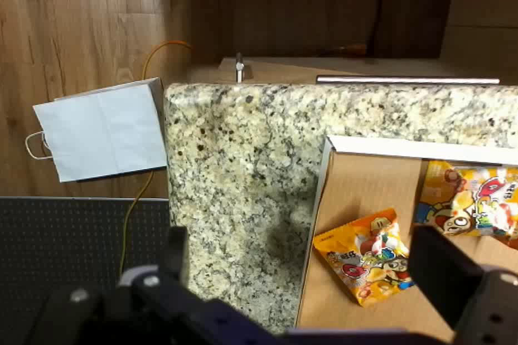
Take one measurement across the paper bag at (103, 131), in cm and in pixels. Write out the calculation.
Physical span ~ 26.6 cm
Edges: (96, 89), (112, 177)
Span in pixels = sqrt((112 - 96)**2 + (177 - 89)**2) = 89 px
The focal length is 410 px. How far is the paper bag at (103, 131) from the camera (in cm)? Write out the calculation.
Depth = focal length * physical span / span in pixels = 410 * 26.6 / 89 = 122.5 cm
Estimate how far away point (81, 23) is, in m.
1.18
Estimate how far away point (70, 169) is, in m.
1.27
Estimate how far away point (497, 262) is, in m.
0.45
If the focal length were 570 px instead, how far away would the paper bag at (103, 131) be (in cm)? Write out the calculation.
Depth = focal length * physical span / span in pixels = 570 * 26.6 / 89 = 170.4 cm
